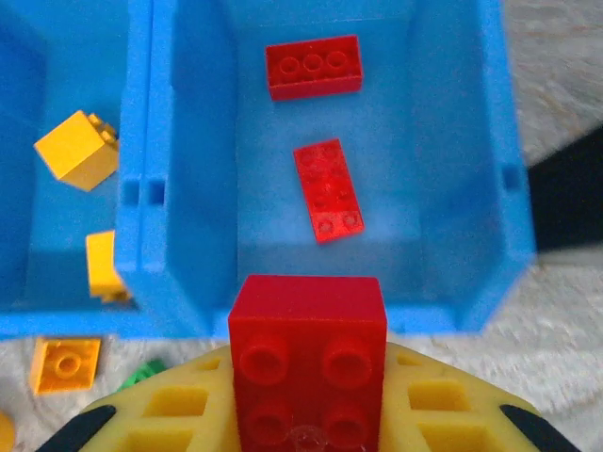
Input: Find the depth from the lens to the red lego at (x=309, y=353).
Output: 6.7 cm
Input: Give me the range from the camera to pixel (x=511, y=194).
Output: 14.5 cm
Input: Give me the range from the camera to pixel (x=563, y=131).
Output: 25.5 cm
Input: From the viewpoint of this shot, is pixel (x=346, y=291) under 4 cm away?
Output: no
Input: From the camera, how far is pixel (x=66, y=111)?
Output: 27.8 cm
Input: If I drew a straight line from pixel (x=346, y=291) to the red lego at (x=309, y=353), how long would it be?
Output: 1.4 cm
